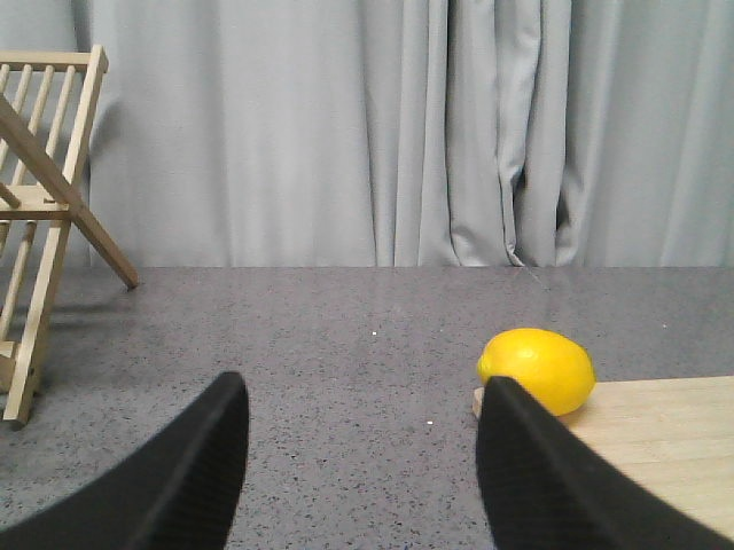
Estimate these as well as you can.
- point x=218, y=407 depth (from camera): 9.2 centimeters
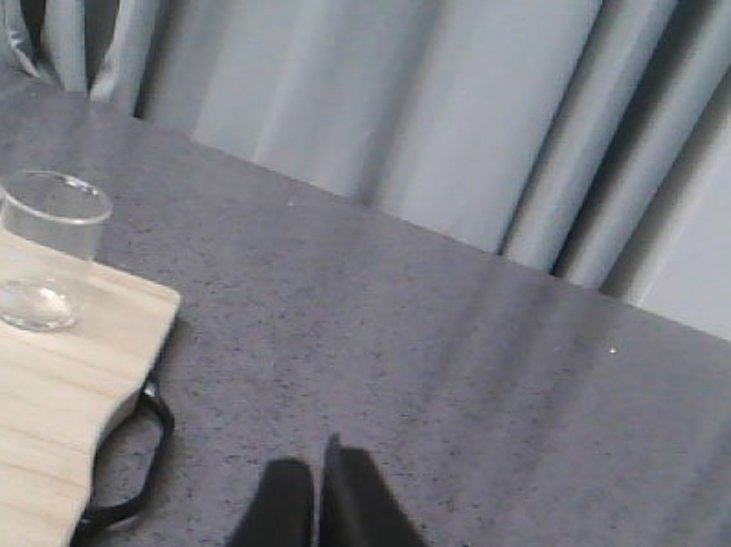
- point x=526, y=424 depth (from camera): 54.2 centimeters
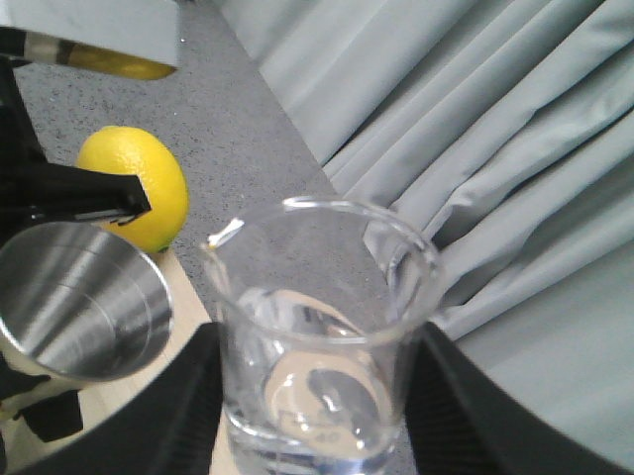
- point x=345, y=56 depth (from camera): 64.8 centimeters
